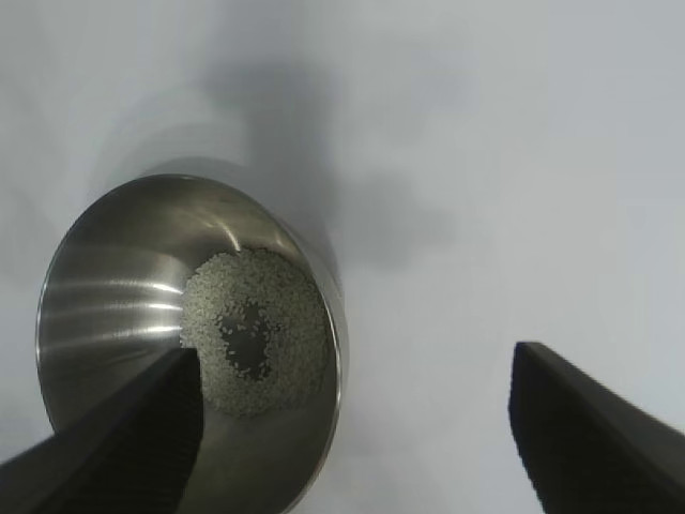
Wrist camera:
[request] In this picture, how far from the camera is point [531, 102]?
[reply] 33.3 centimeters
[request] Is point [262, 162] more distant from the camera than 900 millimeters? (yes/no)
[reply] no
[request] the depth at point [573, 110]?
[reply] 32.5 centimeters
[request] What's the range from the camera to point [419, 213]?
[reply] 35.2 centimeters
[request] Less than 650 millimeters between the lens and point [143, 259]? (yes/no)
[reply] yes
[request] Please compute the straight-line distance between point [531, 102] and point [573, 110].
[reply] 2.4 centimeters
